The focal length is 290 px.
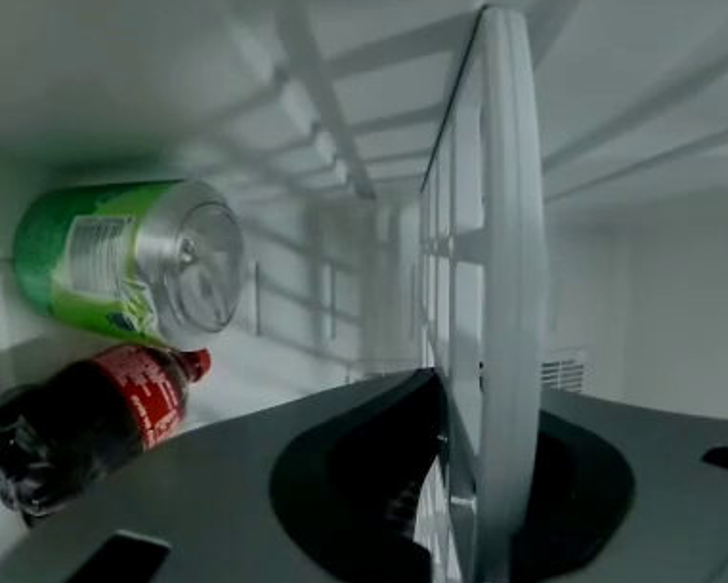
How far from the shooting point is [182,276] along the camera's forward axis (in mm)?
93

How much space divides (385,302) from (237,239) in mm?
124

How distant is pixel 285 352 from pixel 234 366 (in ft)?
0.16

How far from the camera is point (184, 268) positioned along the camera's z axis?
0.09 meters

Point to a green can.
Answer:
[121, 255]

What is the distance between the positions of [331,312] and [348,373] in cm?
5.1

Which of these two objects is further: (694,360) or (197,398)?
(197,398)

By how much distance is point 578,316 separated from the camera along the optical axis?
0.658 feet

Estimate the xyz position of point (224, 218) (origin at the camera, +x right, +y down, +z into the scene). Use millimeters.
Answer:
(-57, -27, 114)

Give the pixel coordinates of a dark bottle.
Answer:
[81, 419]

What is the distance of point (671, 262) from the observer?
13.2cm

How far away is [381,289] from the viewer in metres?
0.22

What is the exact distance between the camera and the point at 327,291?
0.744 feet

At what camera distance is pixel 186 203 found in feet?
0.31

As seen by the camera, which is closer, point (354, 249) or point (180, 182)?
point (180, 182)

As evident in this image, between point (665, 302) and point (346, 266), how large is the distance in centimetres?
24.6

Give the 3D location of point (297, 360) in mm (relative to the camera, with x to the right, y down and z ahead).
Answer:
(-53, 54, 238)

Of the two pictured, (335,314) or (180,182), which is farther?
(335,314)

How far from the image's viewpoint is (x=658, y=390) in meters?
0.15
